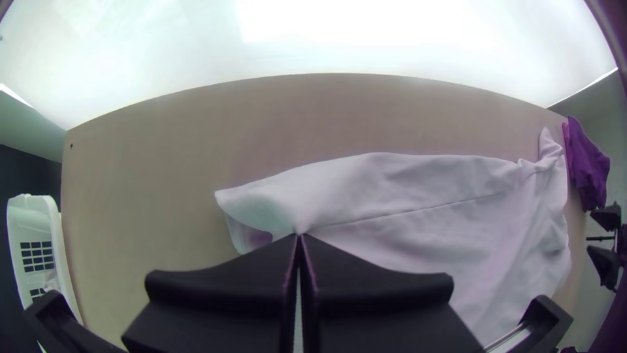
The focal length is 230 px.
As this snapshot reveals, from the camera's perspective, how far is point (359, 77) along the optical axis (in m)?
0.200

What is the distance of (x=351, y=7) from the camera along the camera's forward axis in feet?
0.997

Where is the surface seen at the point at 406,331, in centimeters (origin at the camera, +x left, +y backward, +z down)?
(-2.1, -3.3, 3.0)

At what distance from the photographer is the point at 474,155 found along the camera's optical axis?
0.190 meters

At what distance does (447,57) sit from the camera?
12.86 inches

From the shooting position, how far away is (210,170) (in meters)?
0.184

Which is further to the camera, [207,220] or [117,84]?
[117,84]

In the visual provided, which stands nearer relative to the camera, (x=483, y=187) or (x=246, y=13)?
(x=483, y=187)

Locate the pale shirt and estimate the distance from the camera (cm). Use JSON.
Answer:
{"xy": [418, 203], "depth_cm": 18.0}

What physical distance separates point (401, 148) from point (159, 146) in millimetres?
229

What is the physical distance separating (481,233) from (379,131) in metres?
0.161

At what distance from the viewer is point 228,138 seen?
0.616 ft

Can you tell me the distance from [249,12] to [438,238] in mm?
422

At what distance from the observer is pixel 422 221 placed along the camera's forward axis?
0.177m

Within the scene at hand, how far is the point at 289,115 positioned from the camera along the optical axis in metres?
0.192

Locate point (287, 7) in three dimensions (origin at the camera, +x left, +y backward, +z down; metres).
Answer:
(0.017, -0.301, -0.296)

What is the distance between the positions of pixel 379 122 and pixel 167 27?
0.385m
